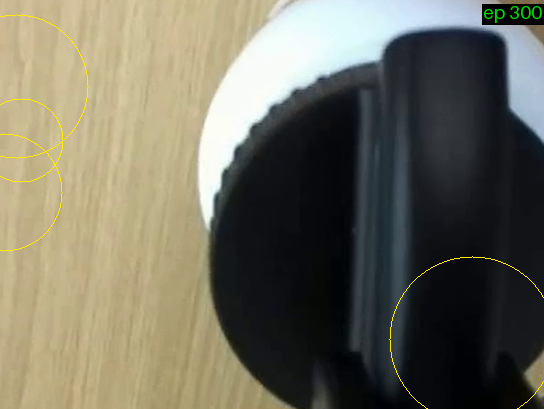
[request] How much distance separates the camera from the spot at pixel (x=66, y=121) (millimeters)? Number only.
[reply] 455
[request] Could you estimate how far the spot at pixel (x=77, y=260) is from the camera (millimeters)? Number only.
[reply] 475
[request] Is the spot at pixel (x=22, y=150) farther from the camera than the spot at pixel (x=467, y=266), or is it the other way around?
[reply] spot at pixel (x=22, y=150)
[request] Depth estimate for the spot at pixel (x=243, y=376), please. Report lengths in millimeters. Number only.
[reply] 489
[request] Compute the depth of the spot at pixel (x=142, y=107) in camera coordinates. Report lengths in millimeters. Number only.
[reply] 451
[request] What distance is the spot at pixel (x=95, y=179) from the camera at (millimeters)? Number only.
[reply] 462
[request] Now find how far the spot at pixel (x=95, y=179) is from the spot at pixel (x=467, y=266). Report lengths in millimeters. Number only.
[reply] 336
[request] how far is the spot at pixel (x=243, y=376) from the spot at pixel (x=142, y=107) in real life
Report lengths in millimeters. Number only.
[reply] 137
